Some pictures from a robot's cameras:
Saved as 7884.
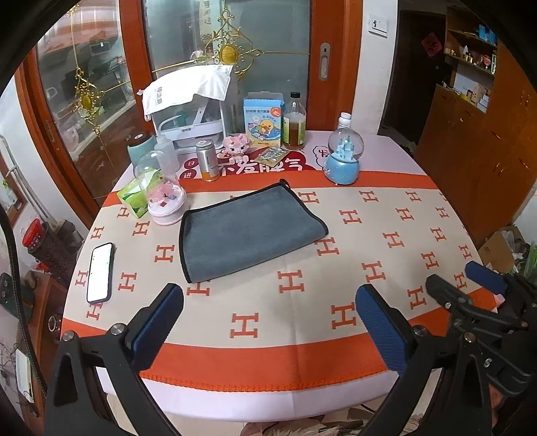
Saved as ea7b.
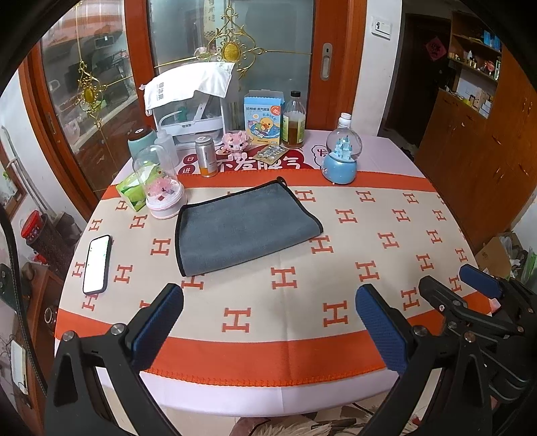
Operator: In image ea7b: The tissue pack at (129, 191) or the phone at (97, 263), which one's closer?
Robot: phone
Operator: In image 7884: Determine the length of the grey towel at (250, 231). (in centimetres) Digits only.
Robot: 29.9
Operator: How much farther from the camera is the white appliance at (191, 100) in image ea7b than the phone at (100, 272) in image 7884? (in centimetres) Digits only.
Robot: 18.6
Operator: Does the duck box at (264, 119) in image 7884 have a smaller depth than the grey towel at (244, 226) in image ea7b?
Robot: No.
